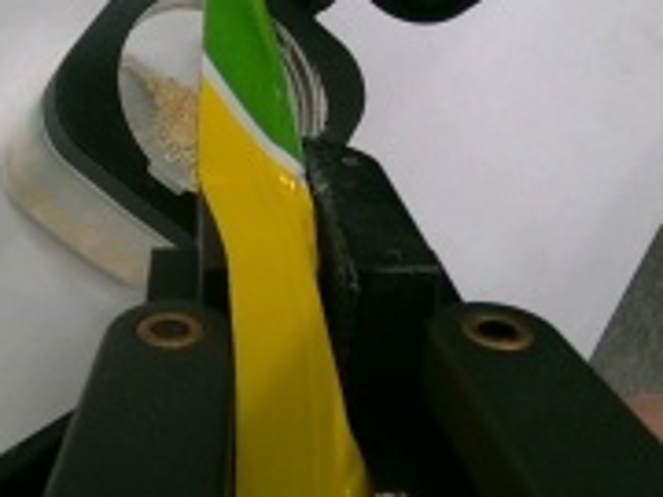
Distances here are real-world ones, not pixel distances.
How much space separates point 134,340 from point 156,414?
0.037ft

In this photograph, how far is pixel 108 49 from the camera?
0.19 m

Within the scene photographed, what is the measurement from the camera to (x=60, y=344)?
0.25 m

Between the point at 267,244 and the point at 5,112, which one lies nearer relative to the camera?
the point at 267,244

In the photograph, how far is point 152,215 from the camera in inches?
7.66

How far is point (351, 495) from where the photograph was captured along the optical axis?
77mm

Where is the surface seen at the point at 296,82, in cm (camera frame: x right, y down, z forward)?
(-1.0, -4.6, 21.8)

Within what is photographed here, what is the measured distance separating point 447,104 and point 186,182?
186mm

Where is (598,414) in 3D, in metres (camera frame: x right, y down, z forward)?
(0.020, 0.013, 0.068)

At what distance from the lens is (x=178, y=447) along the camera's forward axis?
0.06m

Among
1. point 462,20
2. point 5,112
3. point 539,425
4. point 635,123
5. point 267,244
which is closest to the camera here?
point 539,425

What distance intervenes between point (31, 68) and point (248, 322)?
0.21 m

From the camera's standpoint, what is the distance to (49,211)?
0.796ft

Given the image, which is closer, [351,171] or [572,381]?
[572,381]

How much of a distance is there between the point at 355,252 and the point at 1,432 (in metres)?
0.19

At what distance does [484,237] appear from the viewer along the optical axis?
356 mm

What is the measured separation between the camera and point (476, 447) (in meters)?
0.07

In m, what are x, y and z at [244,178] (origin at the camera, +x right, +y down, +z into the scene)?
(-0.010, -0.008, 0.094)

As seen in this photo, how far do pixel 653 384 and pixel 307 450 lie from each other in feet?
4.87

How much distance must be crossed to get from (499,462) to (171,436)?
25mm

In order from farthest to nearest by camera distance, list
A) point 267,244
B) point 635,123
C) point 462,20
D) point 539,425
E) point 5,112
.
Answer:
point 635,123 > point 462,20 > point 5,112 > point 267,244 > point 539,425

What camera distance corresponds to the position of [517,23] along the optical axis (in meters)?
0.38

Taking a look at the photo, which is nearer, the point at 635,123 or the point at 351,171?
the point at 351,171
